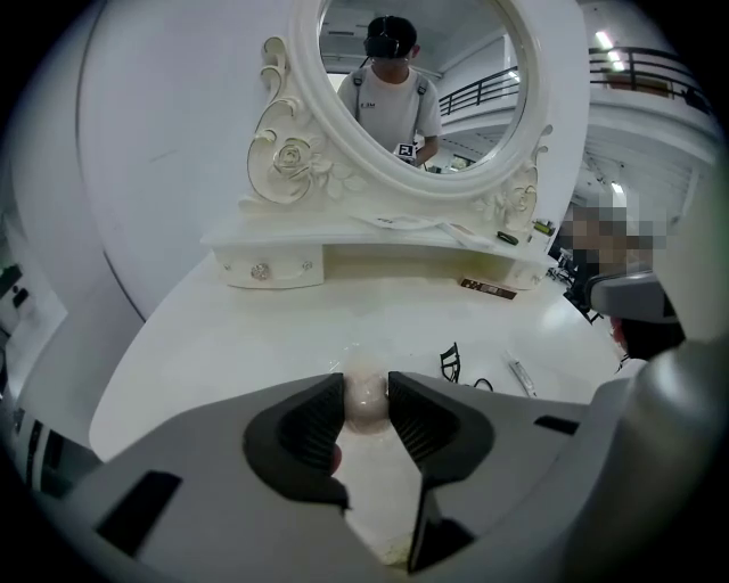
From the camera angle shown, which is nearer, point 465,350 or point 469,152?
point 465,350

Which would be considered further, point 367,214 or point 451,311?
point 367,214

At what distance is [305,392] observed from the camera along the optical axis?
67mm

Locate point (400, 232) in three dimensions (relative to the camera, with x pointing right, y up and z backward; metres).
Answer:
(0.051, 0.083, -0.237)

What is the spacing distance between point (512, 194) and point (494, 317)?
305 millimetres

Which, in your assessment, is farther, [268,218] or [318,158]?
[268,218]

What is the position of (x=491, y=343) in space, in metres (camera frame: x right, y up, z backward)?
(0.180, -0.075, -0.207)

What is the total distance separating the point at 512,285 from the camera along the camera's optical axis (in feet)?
1.07

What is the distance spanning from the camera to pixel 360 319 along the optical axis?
226 millimetres

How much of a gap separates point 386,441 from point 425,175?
0.38 metres

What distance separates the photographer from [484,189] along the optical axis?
0.29 metres

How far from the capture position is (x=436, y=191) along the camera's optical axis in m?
0.29

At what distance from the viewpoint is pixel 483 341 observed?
8.28 inches

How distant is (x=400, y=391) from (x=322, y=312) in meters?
0.16

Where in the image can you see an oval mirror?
(415,79)

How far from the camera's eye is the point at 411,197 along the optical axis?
0.30 meters

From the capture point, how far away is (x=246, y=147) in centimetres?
20.7

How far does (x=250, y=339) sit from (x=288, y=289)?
0.332 ft
